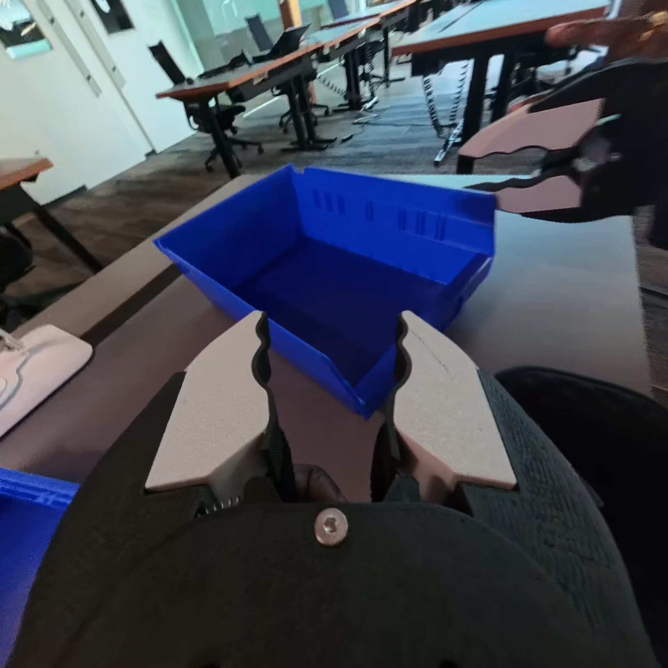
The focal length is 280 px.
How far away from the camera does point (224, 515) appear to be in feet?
0.17

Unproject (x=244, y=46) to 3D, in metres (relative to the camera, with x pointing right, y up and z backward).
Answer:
(-1.335, 4.295, -4.191)

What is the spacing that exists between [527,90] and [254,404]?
3.52 metres

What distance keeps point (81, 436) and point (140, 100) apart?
5354 mm

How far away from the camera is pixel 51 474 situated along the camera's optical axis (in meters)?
0.26

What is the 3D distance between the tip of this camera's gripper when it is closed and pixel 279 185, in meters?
0.32

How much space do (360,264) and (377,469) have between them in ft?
0.85

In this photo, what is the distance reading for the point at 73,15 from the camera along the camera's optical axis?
309.6cm

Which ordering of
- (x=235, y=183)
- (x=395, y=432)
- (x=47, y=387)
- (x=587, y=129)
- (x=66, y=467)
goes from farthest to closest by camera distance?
(x=235, y=183) → (x=47, y=387) → (x=66, y=467) → (x=587, y=129) → (x=395, y=432)

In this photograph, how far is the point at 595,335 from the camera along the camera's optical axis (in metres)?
0.25

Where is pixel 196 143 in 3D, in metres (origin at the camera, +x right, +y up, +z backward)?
(-1.989, 2.756, -4.062)

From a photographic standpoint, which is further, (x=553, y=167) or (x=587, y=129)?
(x=553, y=167)

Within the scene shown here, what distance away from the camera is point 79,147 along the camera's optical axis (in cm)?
342.1

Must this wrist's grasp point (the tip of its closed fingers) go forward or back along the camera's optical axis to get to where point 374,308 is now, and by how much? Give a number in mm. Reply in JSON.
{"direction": "forward", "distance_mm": 179}

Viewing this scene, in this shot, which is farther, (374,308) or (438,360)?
(374,308)

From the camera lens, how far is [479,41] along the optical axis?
3.673 ft

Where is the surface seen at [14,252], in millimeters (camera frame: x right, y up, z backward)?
(-1548, 395, -1358)

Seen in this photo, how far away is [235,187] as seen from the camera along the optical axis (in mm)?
669

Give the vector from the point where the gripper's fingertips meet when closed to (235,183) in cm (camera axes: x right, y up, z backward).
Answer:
(-24.1, 36.1, -54.6)

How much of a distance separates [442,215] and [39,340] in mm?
561

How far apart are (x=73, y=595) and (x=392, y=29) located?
5.59 metres

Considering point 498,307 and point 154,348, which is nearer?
point 498,307

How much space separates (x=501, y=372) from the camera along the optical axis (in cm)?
23.0

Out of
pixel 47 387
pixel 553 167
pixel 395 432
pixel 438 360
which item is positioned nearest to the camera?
pixel 395 432

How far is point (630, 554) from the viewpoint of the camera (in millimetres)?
146

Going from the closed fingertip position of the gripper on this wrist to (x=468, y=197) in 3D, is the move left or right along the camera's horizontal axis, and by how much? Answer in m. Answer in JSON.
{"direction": "right", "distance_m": 0.123}

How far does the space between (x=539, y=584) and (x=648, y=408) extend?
230 millimetres
